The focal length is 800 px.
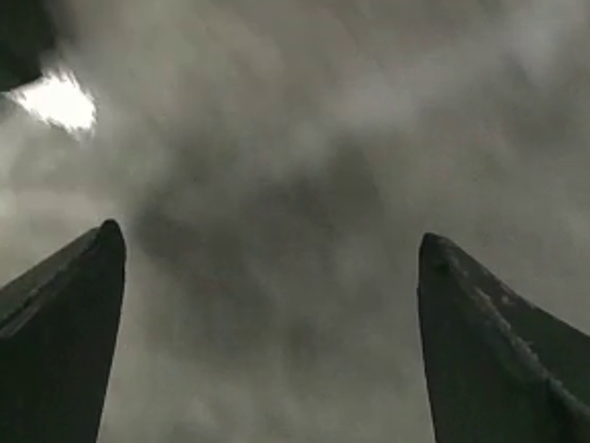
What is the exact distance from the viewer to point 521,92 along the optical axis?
15.4 cm

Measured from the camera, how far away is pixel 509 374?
0.285 ft

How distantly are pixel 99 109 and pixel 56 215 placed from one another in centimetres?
2.5

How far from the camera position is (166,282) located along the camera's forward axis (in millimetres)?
169

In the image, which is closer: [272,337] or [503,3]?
[503,3]

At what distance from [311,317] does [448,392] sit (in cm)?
5.6

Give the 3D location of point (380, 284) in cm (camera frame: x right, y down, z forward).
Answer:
(1.8, 1.3, 17.0)

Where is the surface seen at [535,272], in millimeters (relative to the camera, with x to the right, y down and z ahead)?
(51, 11, 170)

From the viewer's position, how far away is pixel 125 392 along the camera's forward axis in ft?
0.591

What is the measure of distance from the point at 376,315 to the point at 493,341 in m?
0.078

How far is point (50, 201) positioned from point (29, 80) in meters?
0.034

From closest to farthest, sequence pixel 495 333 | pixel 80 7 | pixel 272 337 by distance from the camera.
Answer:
pixel 495 333 < pixel 80 7 < pixel 272 337

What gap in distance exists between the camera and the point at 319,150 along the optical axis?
0.158 meters

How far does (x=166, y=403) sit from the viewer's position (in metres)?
0.181

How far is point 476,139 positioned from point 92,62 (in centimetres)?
7.6

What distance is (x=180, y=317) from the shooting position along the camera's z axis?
0.172 m

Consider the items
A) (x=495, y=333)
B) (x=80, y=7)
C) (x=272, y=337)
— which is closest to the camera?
(x=495, y=333)

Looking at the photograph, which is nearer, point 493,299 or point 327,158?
point 493,299

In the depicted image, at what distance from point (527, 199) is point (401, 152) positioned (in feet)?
0.093

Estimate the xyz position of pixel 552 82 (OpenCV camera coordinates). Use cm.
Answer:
(5.0, -2.7, 15.3)

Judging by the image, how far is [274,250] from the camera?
166mm

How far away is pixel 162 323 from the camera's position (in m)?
0.173

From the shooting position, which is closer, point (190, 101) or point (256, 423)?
point (190, 101)
